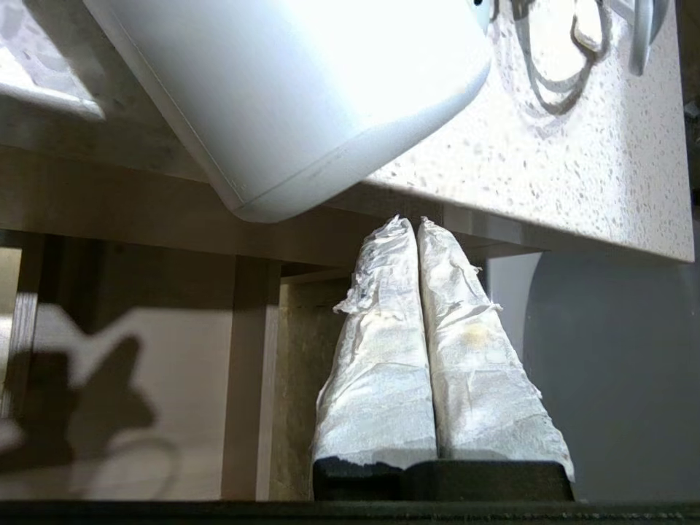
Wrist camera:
### Seen from the camera, which is farther off, the basin located at 285,95 or the spot at pixel 209,284?
The spot at pixel 209,284 sits farther back.

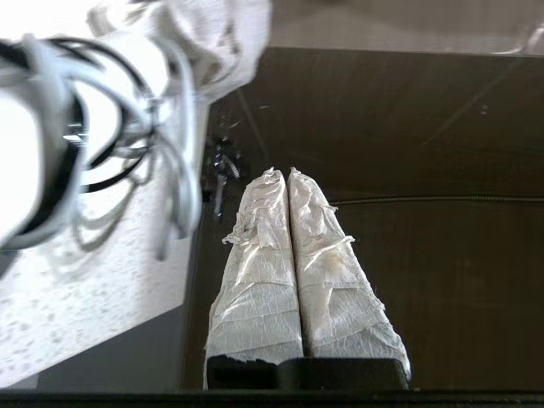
### Seen from the camera, which is farther off, the speckled desk located at 76,317 or the spot at pixel 440,381?
The spot at pixel 440,381 sits farther back.

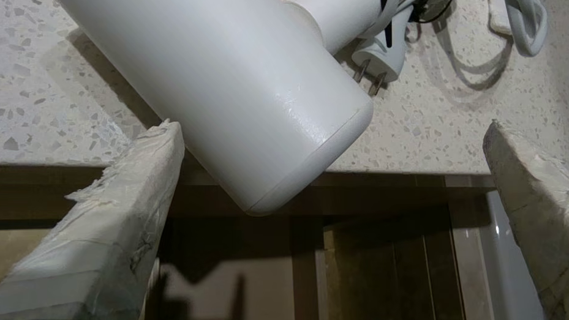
### Seen from the camera, which is farther off, the speckled countertop located at 2,59 or the spot at pixel 425,305?
The spot at pixel 425,305 sits farther back.

